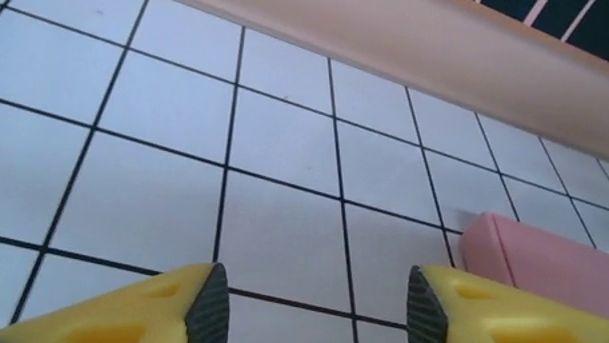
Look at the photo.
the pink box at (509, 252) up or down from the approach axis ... down
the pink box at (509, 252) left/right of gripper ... right
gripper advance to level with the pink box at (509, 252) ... 9.6 inches
